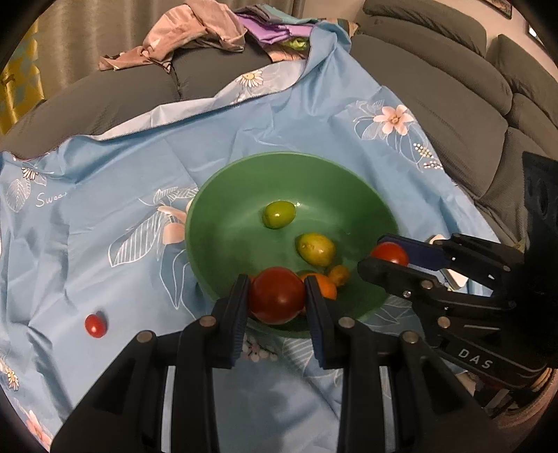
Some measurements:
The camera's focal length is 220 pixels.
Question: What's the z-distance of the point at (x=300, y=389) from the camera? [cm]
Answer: approximately 13.9 cm

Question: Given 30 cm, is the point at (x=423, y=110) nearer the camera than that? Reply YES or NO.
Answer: NO

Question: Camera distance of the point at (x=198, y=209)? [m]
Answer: approximately 0.194 m

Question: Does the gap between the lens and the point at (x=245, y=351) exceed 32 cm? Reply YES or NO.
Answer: NO

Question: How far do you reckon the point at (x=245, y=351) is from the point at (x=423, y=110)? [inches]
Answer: approximately 28.2 in

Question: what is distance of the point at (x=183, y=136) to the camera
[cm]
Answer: approximately 39.0 cm

